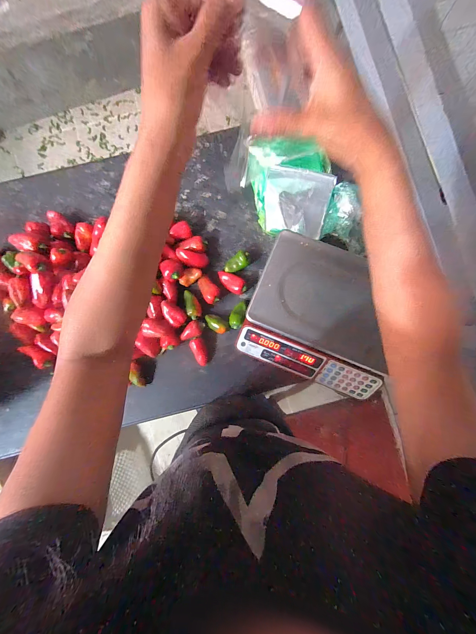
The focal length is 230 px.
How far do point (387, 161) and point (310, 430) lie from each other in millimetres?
941

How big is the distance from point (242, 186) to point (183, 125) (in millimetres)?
502

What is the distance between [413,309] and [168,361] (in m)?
0.552

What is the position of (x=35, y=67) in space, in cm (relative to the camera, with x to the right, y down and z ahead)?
(-107.6, -133.2, 122.8)

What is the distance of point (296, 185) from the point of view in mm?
610

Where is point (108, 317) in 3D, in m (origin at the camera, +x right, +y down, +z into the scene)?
(-0.134, 0.000, 0.239)

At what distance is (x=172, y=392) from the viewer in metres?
0.631

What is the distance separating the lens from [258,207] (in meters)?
0.631

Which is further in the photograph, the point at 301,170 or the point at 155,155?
the point at 301,170

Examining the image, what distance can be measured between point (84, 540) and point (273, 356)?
0.448m

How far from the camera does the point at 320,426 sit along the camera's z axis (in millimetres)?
905

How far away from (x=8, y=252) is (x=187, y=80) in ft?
2.387

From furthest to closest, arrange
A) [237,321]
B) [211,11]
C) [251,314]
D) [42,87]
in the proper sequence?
1. [42,87]
2. [237,321]
3. [251,314]
4. [211,11]

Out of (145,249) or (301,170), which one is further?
(301,170)

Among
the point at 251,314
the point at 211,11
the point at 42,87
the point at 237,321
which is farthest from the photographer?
the point at 42,87

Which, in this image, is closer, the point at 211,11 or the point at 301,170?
the point at 211,11

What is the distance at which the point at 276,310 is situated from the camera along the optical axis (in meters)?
0.526

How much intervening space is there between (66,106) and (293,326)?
6.472 feet

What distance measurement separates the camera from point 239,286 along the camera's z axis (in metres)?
0.610

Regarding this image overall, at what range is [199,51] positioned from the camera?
6.76 inches

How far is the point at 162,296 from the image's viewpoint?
60.9 centimetres

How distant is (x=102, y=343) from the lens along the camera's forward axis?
0.791 ft

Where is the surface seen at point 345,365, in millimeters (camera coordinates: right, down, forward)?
(245, 111, 527)
